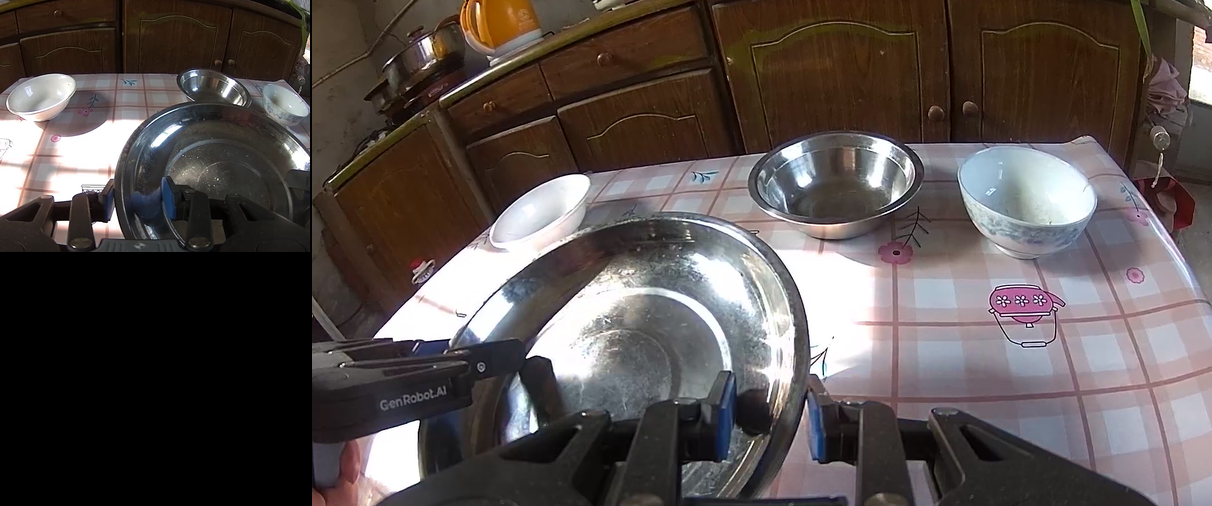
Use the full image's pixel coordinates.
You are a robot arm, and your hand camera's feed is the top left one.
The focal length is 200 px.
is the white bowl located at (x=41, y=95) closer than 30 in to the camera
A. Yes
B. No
A
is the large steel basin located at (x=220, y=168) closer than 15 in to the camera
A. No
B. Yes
B
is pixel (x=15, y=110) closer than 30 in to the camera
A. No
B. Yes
B
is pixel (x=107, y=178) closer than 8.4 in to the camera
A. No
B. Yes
A
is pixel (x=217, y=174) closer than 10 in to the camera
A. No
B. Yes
B
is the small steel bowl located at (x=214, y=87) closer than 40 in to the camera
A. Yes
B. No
A
